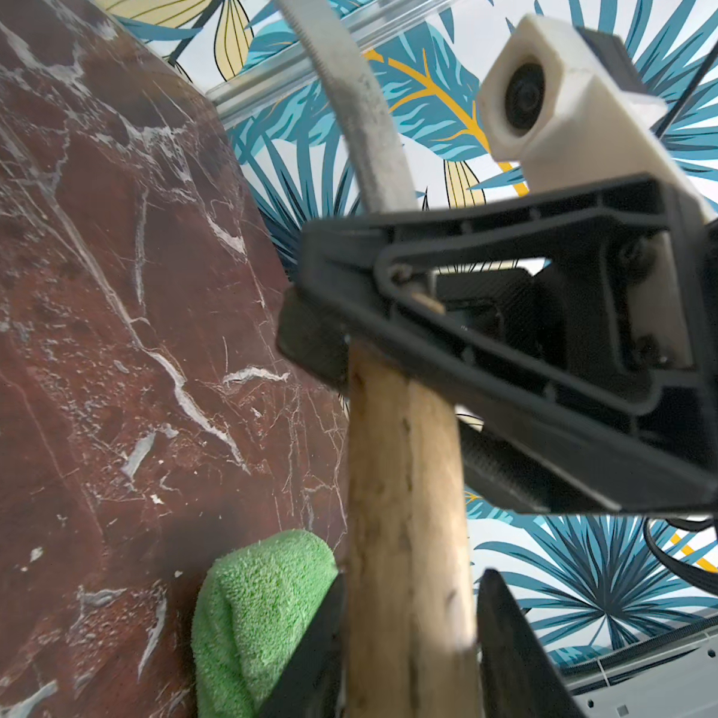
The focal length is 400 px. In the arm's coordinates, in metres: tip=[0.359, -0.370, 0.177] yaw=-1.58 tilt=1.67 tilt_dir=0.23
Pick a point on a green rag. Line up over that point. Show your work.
Green rag: pixel (267, 584)
Spot straight below the gripper: (416, 585)
Gap right in the picture ≈ 0.044 m, ignoring height (the point only appears left of the landing spot because of the viewpoint)
Gap up in the picture ≈ 0.100 m
Picture right, in the arm's axes = (cos(yaw), sin(yaw)) = (cos(-1.58), sin(-1.58)) = (-0.009, -1.000)
Picture up, in the arm's axes = (-sin(yaw), cos(yaw)) = (1.000, -0.009)
Move = gap right × picture right + gap up × picture up = 0.044 × (-0.009, -1.000) + 0.100 × (1.000, -0.009) = (0.100, -0.045) m
New position = tip + move = (0.359, -0.370) + (0.100, -0.045) = (0.459, -0.415) m
Length of the move = √(0.100² + (-0.045)²) = 0.110 m
Lined up before moving (within 0.02 m)? 0.110 ≥ 0.02, so no
